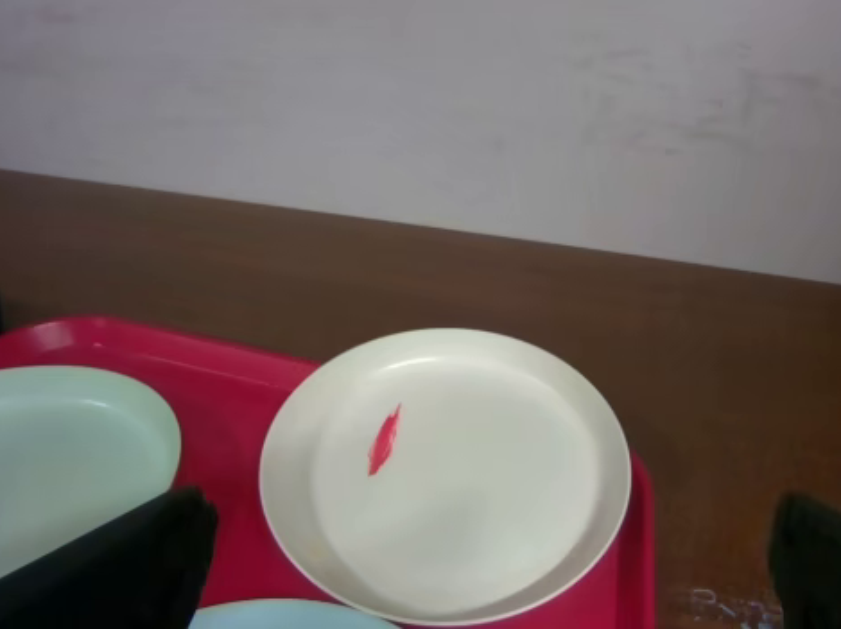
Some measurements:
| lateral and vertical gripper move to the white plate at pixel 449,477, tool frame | 2.2 centimeters to the left, 14.2 centimeters down |
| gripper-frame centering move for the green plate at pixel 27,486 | 23.2 centimeters to the left, 13.2 centimeters down |
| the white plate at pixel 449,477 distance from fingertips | 22.5 centimeters |
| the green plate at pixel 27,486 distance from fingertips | 30.7 centimeters |
